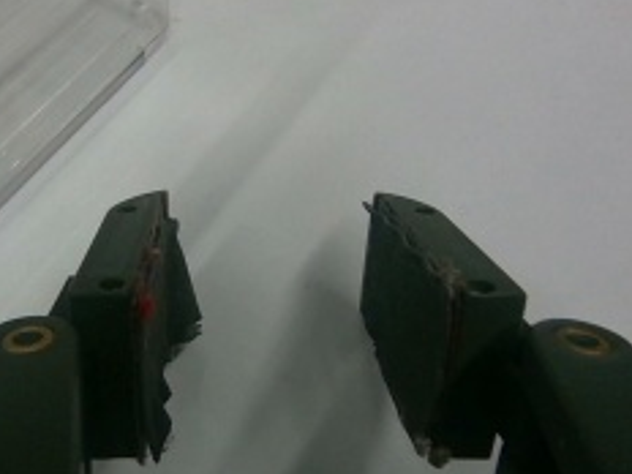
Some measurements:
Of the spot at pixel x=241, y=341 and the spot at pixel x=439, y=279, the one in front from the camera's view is the spot at pixel x=439, y=279.
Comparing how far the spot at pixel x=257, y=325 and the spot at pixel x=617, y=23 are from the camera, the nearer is the spot at pixel x=257, y=325.
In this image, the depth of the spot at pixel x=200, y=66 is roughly 0.140m.
